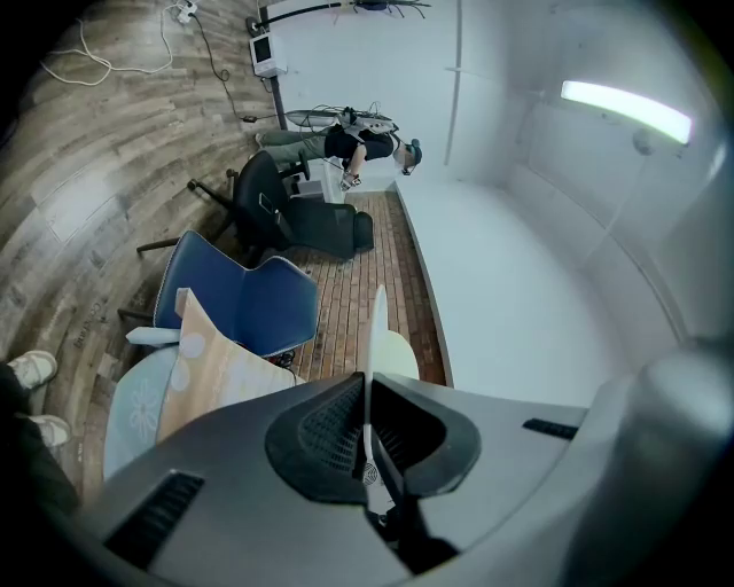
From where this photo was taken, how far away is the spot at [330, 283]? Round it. Approximately 117 cm.
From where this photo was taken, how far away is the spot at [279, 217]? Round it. Approximately 76 cm.
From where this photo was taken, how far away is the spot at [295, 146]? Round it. Approximately 112 cm.
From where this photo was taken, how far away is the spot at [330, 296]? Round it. Approximately 110 cm.
